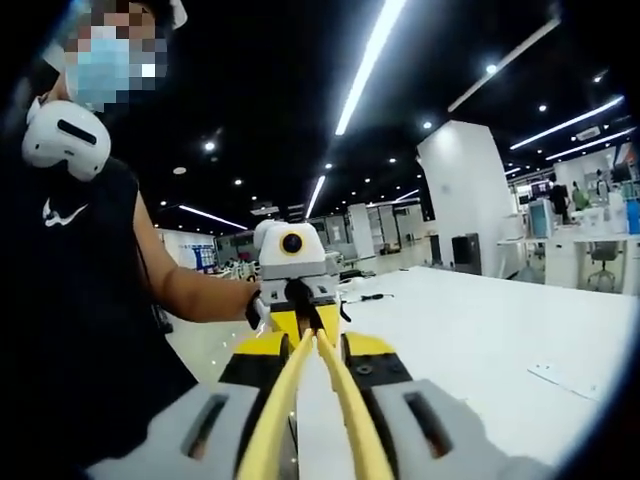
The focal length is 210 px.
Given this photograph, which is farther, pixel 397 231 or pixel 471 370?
pixel 397 231

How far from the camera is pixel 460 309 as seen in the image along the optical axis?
75.6cm

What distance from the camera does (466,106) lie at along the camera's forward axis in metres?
2.02

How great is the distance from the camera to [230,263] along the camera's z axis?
220.31 inches

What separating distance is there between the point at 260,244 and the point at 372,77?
8.050 feet

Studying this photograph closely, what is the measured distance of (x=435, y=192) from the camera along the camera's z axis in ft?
10.07

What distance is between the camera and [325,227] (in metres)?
5.49

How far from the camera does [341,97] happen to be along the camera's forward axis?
2.10m

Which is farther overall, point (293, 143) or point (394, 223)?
point (394, 223)

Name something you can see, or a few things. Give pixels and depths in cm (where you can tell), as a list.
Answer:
- white table (480, 330): 53.6 cm
- person (80, 300)

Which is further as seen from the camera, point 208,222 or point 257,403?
point 208,222

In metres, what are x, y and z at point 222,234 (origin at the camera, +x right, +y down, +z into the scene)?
(-2.850, -0.233, 5.934)

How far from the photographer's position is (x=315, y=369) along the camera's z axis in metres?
0.61

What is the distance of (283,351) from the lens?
9.0 centimetres

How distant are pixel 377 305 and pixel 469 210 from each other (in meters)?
2.35

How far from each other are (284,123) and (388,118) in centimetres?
148.1

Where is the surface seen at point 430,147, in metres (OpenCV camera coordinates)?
(1.896, -1.581, 2.893)
